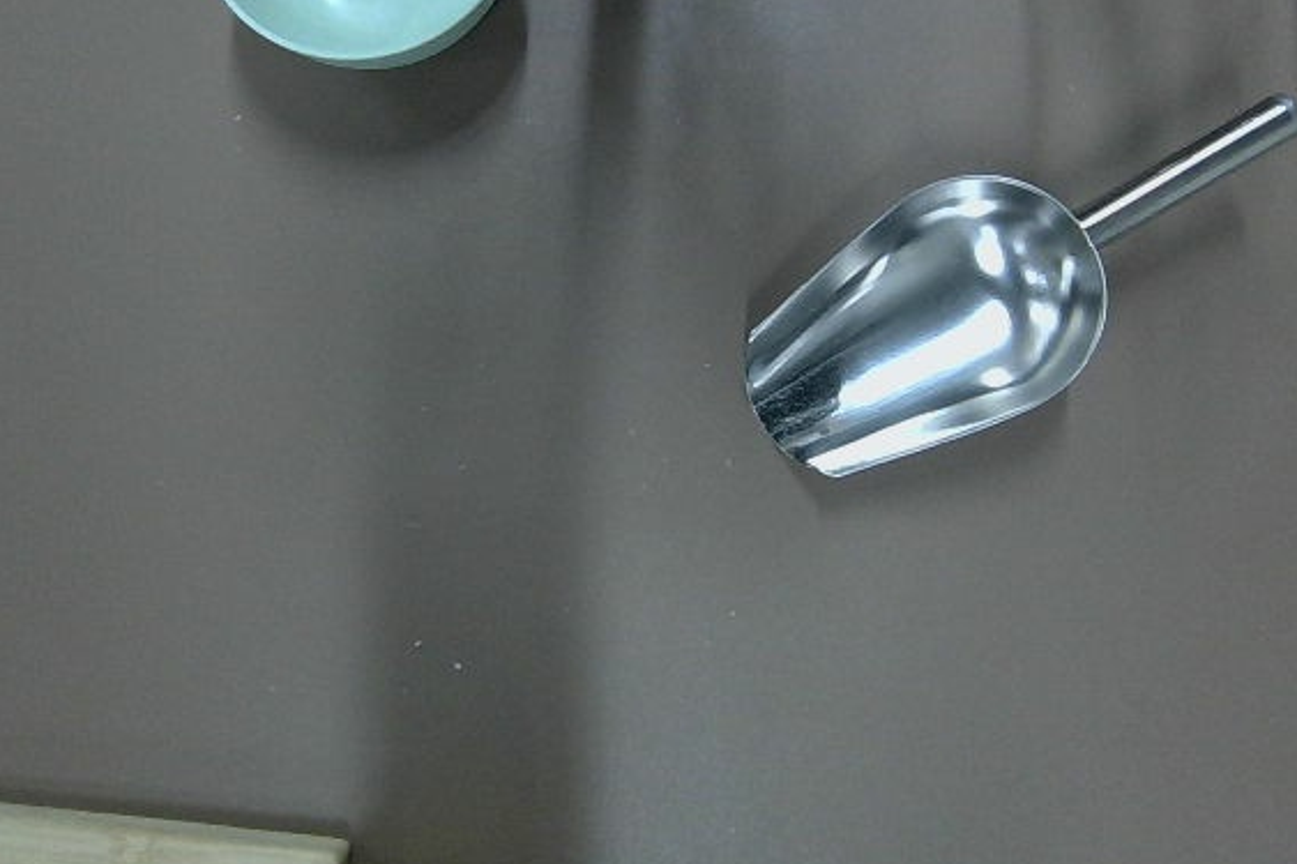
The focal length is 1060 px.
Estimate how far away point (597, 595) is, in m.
0.451
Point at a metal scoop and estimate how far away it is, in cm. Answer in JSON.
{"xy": [929, 328], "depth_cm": 43.7}
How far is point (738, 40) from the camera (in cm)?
48.2
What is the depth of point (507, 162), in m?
0.477
